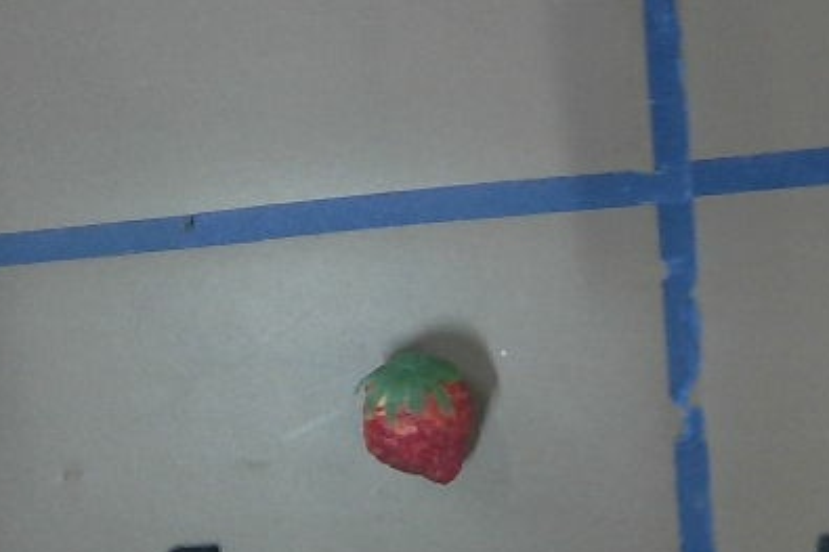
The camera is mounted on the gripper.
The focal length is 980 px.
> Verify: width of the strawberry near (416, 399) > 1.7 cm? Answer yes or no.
yes
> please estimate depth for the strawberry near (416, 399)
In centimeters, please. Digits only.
26
